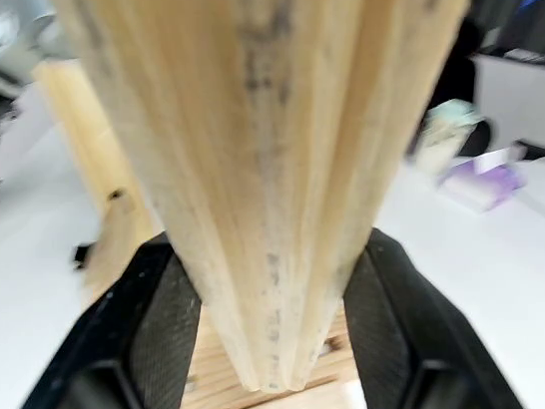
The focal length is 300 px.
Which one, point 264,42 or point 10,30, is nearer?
point 264,42

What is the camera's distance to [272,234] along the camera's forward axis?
64 mm

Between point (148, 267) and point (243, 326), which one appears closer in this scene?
point (148, 267)

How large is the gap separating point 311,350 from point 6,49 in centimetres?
30.2

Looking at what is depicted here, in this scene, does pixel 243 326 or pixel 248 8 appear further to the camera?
pixel 243 326

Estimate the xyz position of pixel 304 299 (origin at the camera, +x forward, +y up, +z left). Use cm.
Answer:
(8.2, -2.6, -0.9)

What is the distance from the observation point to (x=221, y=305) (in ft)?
0.284

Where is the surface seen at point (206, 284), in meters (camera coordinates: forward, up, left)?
(0.079, -0.021, 0.017)

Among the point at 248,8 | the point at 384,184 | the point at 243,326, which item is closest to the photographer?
the point at 248,8

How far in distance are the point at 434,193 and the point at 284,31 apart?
63.0cm

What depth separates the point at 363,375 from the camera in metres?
0.073

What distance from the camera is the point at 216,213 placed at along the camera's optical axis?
0.061m

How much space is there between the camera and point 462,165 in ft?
1.986

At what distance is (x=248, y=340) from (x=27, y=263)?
0.347m

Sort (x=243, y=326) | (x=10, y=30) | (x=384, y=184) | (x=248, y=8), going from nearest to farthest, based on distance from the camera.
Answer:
(x=248, y=8) < (x=384, y=184) < (x=243, y=326) < (x=10, y=30)

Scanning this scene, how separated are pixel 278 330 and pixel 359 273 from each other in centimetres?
3.4

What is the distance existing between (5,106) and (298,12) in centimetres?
32.2

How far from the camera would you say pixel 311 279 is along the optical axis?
76 millimetres

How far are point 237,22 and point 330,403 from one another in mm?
268

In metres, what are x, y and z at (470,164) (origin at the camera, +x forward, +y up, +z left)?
(0.593, 0.080, -0.392)

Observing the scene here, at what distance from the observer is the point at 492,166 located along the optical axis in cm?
57.5

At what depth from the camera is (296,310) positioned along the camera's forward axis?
85mm

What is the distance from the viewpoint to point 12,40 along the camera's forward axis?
0.231 meters
